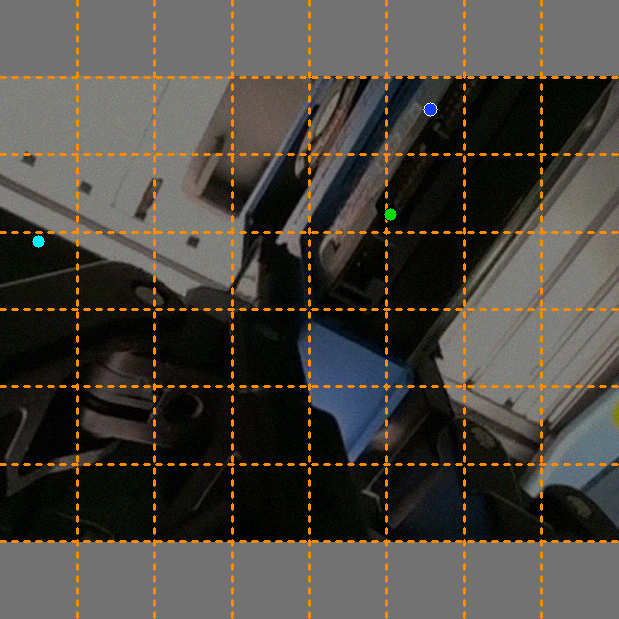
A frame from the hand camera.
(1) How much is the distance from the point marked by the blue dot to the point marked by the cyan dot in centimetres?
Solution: 134.4
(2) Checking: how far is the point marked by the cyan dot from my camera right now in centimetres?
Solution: 135.0
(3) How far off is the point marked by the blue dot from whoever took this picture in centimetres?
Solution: 12.3
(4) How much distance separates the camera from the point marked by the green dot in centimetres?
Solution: 12.7
